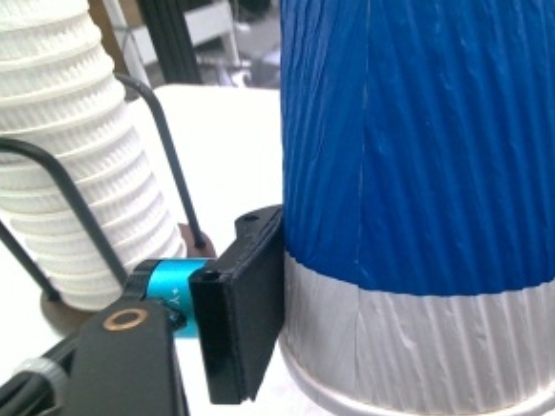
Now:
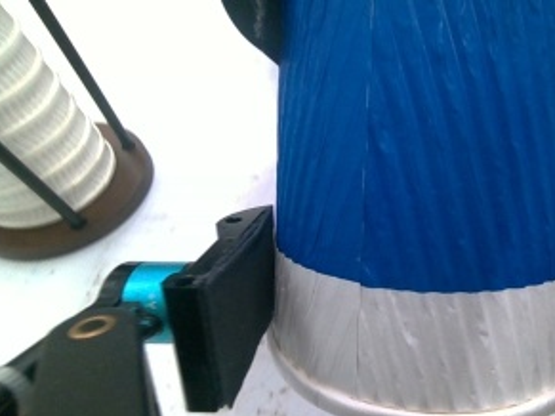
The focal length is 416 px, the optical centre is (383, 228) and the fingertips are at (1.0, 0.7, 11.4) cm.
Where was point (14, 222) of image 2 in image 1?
[88, 305]
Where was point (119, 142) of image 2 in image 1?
[193, 240]
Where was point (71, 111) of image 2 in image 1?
[162, 212]
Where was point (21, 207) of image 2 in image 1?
[99, 291]
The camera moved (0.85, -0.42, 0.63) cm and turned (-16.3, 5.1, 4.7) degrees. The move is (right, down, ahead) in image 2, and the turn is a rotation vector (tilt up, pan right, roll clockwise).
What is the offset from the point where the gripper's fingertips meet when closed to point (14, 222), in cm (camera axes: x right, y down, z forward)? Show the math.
Same point in image 1: (88, 305)
Lens distortion: small
Corrected for the turn = (88, 305) rotated by (16.3, -5.1, -4.7) degrees = (38, 214)
Parallax in x = 38 − 14 = 24 px
Pixels from centre = 38 − 383 = -345 px
Depth = (focal length × move right − pixels from centre × move ahead) ÷ parallax = (416 × 0.85 − (-345) × 0.63) ÷ 24 = (353.6 − (-217.35)) ÷ 24 = 570.95 ÷ 24 = 23.8 cm
Right of the camera ≈ -21.4 cm
Down from the camera ≈ -0.4 cm
From the fingertips = (right, down, depth) − fingertips = (-21.4, -0.4, 23.8) − (1.0, 0.7, 11.4) = (-22.4, -1.1, 12.4) cm
Would the fingertips close on that exact spot? no
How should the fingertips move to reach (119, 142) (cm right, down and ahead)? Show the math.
Same point in image 1: (193, 240)
Lens distortion: small, but the parallax is too slight for a reliable depth
Depth ≈ 27.7 cm
Right of the camera ≈ -17.8 cm
Down from the camera ≈ -5.8 cm
From the fingertips = (right, down, depth) − fingertips = (-17.8, -5.8, 27.7) − (1.0, 0.7, 11.4) = (-18.8, -6.5, 16.3) cm
Would the fingertips close on that exact spot? no
